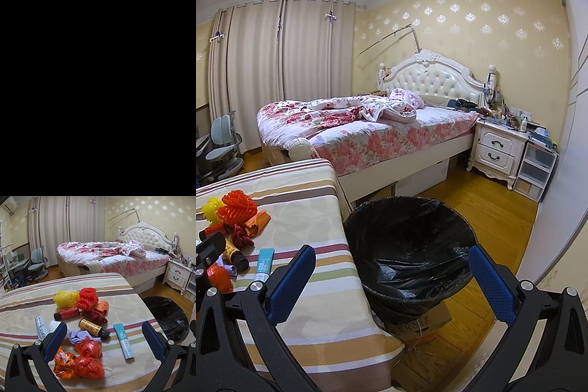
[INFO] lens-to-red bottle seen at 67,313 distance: 22 cm.
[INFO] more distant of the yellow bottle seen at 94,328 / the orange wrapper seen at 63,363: The yellow bottle.
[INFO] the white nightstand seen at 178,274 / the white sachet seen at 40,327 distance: 196 cm.
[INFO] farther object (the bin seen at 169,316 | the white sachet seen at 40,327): The bin.
